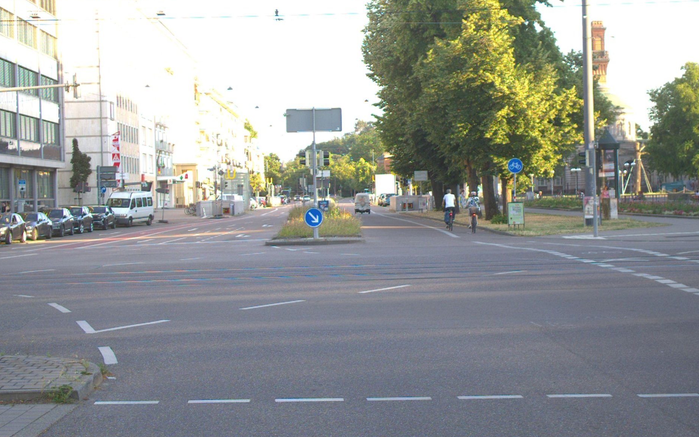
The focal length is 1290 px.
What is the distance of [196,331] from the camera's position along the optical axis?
15103mm

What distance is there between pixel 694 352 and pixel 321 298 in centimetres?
735

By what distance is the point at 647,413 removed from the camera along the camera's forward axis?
933cm

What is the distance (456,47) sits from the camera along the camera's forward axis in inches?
2416

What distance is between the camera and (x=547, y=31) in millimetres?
68340

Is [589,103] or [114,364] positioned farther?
[589,103]

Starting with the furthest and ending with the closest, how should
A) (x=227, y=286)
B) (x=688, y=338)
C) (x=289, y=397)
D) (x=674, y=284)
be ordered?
(x=227, y=286) > (x=674, y=284) > (x=688, y=338) > (x=289, y=397)

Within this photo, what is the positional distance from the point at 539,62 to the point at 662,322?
54.5 metres

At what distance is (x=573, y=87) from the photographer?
220ft

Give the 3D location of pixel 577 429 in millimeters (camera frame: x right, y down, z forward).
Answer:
(1548, 1422, 8747)

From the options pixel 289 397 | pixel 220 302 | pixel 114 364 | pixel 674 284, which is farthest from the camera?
pixel 674 284

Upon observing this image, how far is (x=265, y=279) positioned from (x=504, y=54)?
120ft

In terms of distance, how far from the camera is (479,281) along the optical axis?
21576 millimetres

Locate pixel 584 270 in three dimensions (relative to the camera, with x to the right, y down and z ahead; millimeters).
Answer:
(4246, 942, 23255)

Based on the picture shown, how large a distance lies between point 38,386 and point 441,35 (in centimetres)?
6028

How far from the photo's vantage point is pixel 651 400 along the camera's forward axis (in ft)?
33.0

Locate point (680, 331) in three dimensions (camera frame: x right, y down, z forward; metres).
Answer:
(3.74, 1.26, 14.55)

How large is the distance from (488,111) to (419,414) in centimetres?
5230

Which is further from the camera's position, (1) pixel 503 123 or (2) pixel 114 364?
(1) pixel 503 123

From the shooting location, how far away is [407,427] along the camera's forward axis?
29.2 feet

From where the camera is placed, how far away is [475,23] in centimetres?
6769

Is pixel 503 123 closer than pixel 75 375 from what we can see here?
No

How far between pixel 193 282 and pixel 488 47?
3763 centimetres
